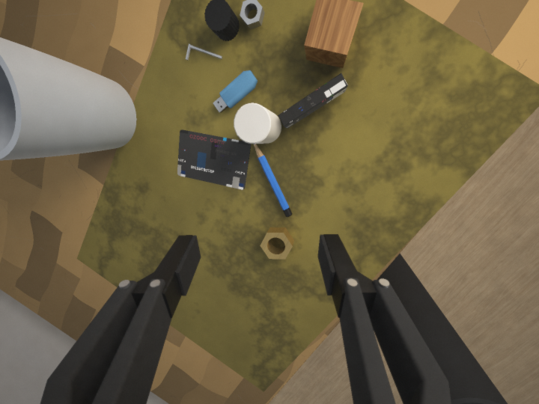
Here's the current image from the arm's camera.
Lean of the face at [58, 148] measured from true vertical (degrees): 3 deg
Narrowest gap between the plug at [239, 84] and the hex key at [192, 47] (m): 0.026 m
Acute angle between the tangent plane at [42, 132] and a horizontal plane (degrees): 89 deg
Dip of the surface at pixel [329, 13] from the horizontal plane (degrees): 0 deg
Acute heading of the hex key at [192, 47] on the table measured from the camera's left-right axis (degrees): 21 deg
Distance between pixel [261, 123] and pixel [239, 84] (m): 0.069 m
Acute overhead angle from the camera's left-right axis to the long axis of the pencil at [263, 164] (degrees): 64 deg
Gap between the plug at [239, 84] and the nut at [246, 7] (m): 0.037 m
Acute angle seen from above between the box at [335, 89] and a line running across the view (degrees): 31 deg
